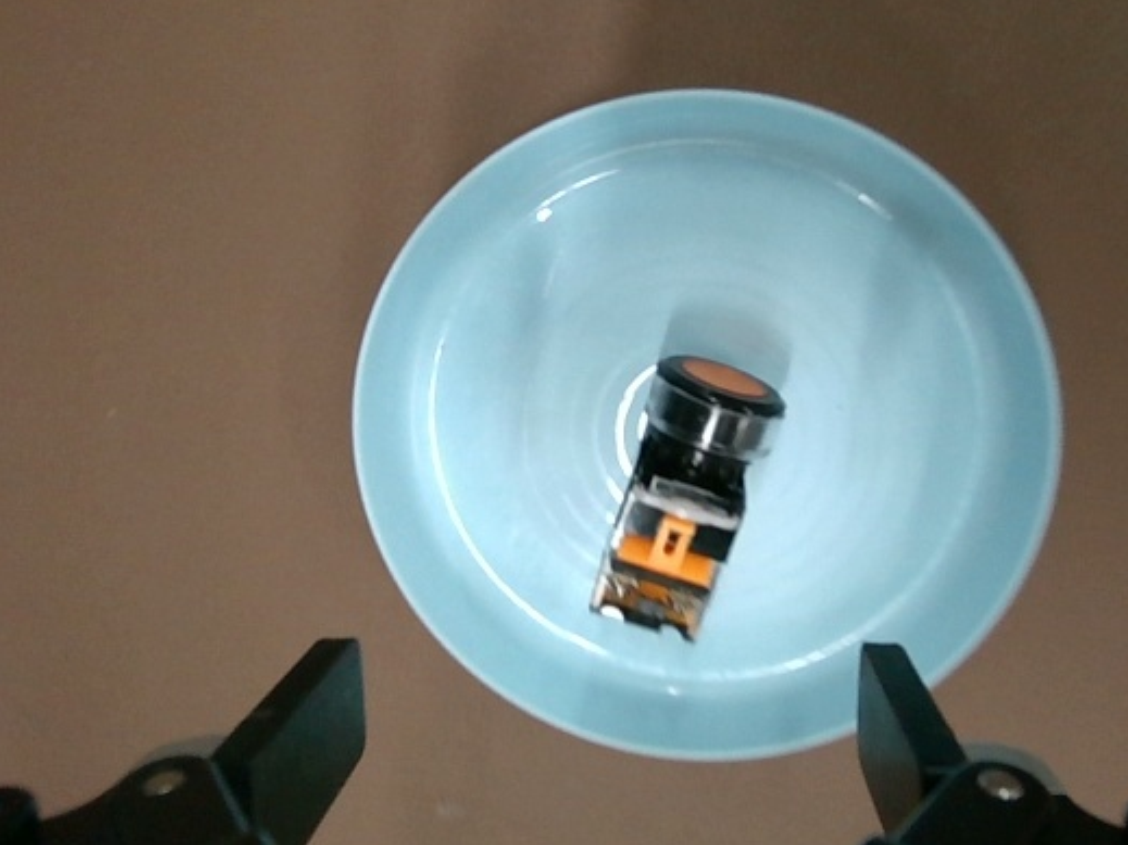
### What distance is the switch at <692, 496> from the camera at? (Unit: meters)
Approximately 0.207 meters.

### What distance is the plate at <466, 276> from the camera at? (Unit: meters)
Approximately 0.225 meters.

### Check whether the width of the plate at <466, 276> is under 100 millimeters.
No.

